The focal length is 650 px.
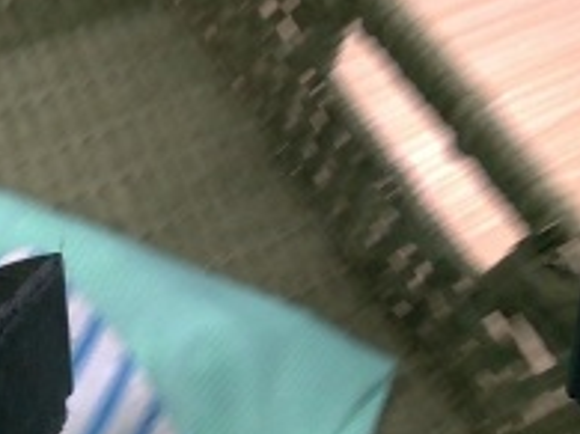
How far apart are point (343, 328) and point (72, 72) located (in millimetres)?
162

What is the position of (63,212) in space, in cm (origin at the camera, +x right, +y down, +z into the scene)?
(-9.0, -0.2, 25.2)

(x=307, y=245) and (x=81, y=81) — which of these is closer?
(x=307, y=245)

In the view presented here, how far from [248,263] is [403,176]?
7.9 centimetres

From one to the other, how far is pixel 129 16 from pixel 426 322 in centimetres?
19.6

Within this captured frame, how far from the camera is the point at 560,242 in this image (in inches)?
5.95

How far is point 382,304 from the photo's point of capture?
0.820 ft

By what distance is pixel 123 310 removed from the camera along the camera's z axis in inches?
8.04

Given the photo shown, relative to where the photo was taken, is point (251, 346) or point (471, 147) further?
point (251, 346)

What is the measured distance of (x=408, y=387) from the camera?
23.8cm

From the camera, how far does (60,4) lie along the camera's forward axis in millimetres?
302

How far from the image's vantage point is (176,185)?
0.266 m

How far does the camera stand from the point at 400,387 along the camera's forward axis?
0.238 meters

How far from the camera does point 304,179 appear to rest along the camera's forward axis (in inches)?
10.34

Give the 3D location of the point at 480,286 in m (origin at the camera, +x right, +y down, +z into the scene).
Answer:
(0.055, 0.021, 0.189)

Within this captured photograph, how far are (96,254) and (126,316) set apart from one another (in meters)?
0.028

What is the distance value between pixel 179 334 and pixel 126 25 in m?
0.166

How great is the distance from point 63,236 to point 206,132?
84mm

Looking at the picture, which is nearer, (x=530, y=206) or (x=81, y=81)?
(x=530, y=206)

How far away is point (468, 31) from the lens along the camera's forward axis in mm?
340

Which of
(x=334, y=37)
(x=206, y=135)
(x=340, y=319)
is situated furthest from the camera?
(x=206, y=135)

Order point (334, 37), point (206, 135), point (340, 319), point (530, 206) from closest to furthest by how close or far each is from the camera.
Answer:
point (530, 206) → point (334, 37) → point (340, 319) → point (206, 135)

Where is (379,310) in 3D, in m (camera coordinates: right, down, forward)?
(0.034, 0.037, 0.251)
